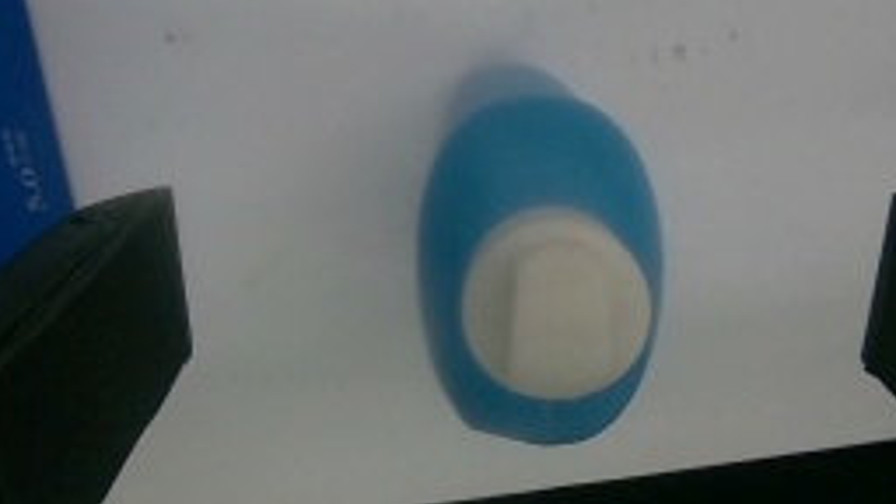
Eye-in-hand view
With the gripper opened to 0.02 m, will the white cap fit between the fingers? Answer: Nope
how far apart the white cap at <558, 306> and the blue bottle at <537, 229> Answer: 0.014 m
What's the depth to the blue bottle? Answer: 0.131 m
